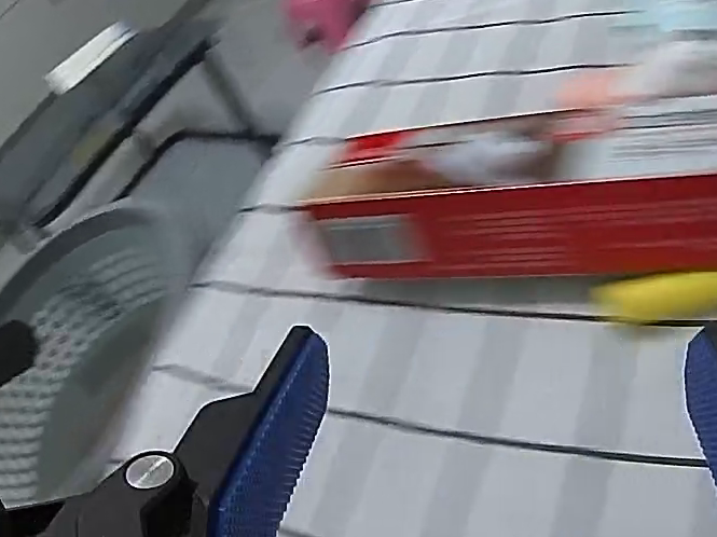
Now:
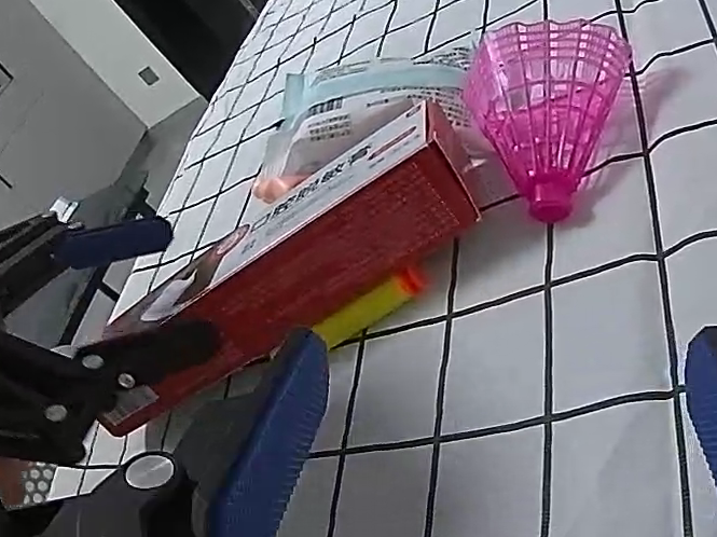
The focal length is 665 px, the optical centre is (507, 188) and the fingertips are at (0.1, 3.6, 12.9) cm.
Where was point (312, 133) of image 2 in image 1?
[705, 60]
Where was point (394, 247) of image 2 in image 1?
out of view
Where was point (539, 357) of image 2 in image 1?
out of view
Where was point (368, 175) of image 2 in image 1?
out of view
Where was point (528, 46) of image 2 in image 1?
out of view
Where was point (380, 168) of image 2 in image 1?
out of view
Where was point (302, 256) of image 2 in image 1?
[713, 199]
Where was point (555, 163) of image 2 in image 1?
out of view
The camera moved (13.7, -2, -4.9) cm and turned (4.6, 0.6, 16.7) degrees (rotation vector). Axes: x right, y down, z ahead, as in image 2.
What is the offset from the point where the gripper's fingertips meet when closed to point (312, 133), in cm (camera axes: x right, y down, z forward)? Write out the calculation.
Match in image 1: (705, 60)
Lens distortion: small
With the camera's turn undone = (705, 60) rotated by (-4.6, -0.6, -16.7) degrees = (658, 65)
Parallax in x = 658 - 312 = 346 px
Pixels from centre = 658 - 507 = 151 px
Depth = (focal length * move right - pixels from centre * move ahead) / parallax = (665 * 13.7 - 151 * (-4.9)) / 346 = (9110.5 - (-739.9)) / 346 = 9850.4 / 346 = 28.5 cm
Right of the camera ~ -8.6 cm
Down from the camera ~ -2.5 cm
Offset = (right, down, depth) - fingertips = (-8.6, -2.5, 28.5) - (0.1, 3.6, 12.9) = (-8.7, -6.1, 15.6) cm
Would closing now pinch that exact spot? no
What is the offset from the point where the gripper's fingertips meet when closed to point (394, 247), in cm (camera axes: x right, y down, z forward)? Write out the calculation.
Match in image 1: out of view, so can't triangulate
Estimated depth ~ 23.1 cm
Right of the camera = (x - centre x) * depth / focal length = (394 - 507) * 23.1 / 665 = -3.9 cm
Down from the camera = (y - centre y) * depth / focal length = (247 - 188) * 23.1 / 665 = 2.0 cm
Offset = (right, down, depth) - fingertips = (-3.9, 2.0, 23.1) - (0.1, 3.6, 12.9) = (-4.0, -1.6, 10.2) cm
Would closing now pinch that exact spot? no
